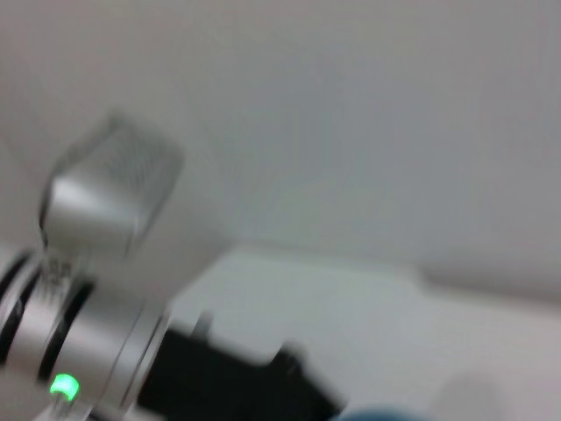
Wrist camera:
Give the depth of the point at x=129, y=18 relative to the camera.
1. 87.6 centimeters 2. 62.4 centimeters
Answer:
2.
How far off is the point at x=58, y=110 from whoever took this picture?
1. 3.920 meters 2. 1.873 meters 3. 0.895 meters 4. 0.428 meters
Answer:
3.
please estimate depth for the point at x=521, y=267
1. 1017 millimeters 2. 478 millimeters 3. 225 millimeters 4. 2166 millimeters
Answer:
2.
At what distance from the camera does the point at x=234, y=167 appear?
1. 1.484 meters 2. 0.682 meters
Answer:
2.
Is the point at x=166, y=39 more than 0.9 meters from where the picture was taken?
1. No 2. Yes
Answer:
1.
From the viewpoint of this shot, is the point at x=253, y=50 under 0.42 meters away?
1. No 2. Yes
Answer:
1.
